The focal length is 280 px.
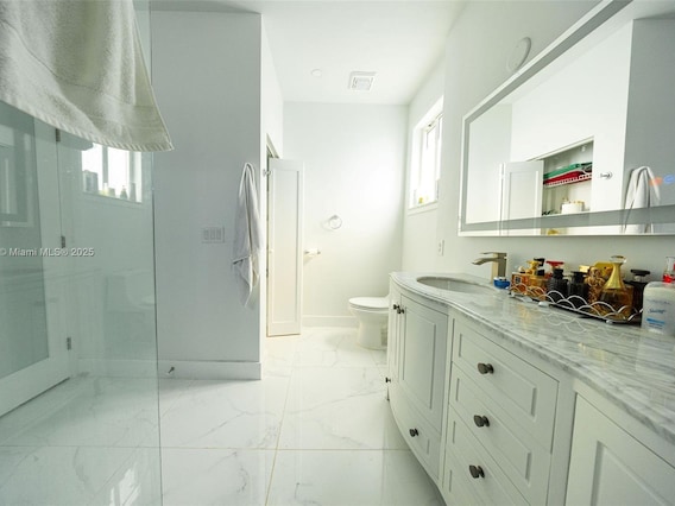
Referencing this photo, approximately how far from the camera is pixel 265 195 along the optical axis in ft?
8.05

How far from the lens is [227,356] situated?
200 cm

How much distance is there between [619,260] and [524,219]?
50 cm

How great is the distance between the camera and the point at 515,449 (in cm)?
70

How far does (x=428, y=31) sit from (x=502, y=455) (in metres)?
2.46

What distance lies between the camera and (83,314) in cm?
110

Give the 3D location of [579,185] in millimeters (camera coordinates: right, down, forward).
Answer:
(873, -244, 1069)

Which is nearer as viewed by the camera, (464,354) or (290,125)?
(464,354)

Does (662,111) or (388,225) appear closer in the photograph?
(662,111)

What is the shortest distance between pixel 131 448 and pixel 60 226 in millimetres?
949

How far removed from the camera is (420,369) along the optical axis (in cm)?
123

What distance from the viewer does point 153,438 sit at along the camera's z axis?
3.90 feet

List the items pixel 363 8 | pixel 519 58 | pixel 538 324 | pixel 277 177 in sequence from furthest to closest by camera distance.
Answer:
1. pixel 277 177
2. pixel 363 8
3. pixel 519 58
4. pixel 538 324

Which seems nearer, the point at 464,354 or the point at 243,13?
the point at 464,354

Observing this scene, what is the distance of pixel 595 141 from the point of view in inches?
38.9

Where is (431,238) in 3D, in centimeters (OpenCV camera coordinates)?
(80, -13, 244)

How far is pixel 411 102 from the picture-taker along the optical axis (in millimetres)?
2993

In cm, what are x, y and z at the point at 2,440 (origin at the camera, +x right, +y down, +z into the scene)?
(-101, 57, 79)

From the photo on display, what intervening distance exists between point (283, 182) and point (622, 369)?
8.43ft

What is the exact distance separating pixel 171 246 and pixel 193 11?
5.23ft

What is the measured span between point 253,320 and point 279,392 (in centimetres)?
53

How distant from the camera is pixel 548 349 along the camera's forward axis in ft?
2.04

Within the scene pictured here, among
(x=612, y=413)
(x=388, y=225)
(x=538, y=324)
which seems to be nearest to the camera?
(x=612, y=413)
